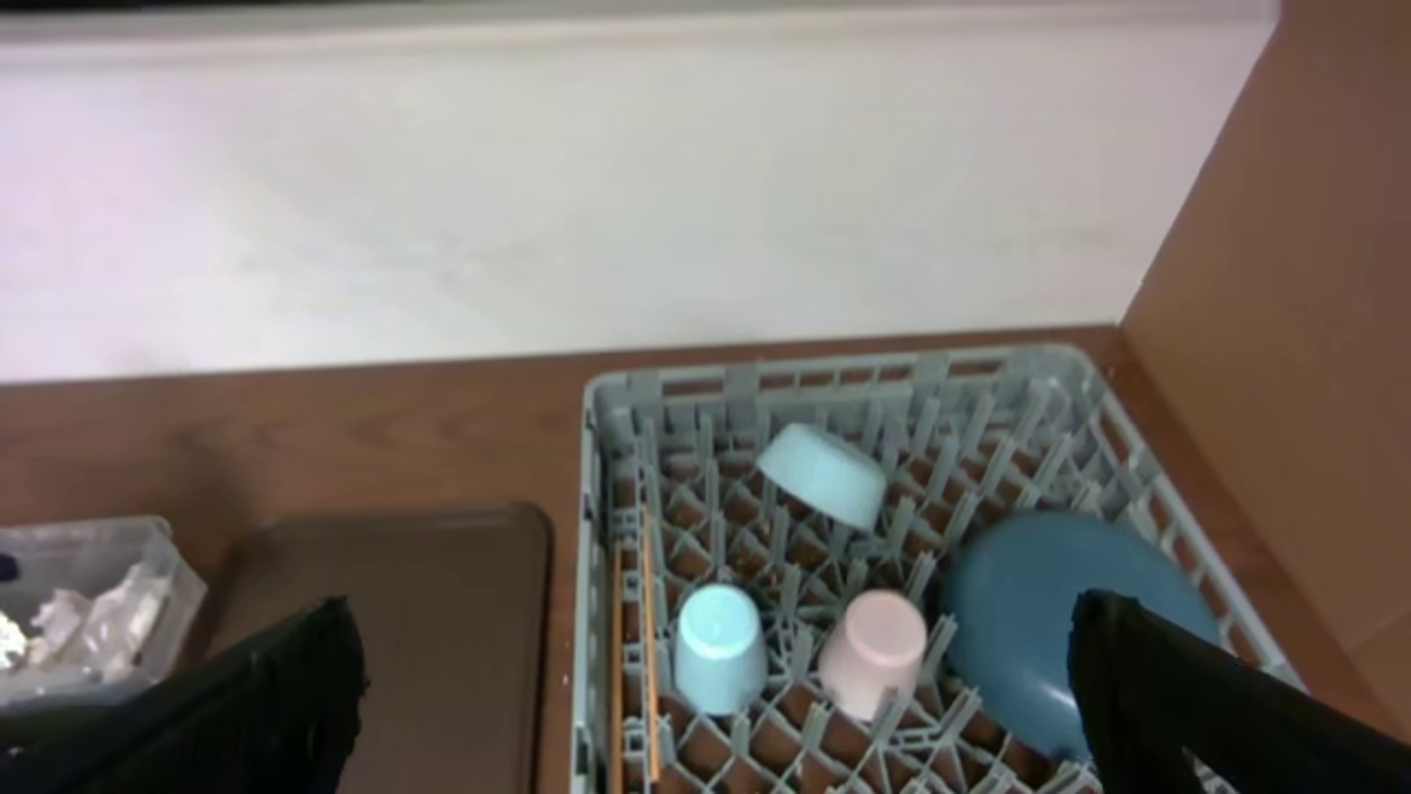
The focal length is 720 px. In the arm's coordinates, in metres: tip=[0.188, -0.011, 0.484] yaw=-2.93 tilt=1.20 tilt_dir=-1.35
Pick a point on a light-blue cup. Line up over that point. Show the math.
Light-blue cup: at (722, 662)
Going straight down, the gripper lands: below the picture
Error right in the picture ≈ -0.001 m
Error up in the picture ≈ 0.171 m
Picture right, in the arm's axes = (cos(yaw), sin(yaw)) = (cos(-2.93), sin(-2.93)) = (-0.978, -0.210)
Picture up, in the arm's axes = (-sin(yaw), cos(yaw)) = (0.210, -0.978)
Move = error right · picture right + error up · picture up = -0.001 · (-0.978, -0.210) + 0.171 · (0.210, -0.978) = (0.037, -0.167) m
New position = tip + move = (0.188, -0.011) + (0.037, -0.167) = (0.225, -0.178) m
Length of the move = √(0.037² + (-0.167)²) = 0.171 m
Lined up already (within 0.02 m)? 0.171 ≥ 0.02, so no
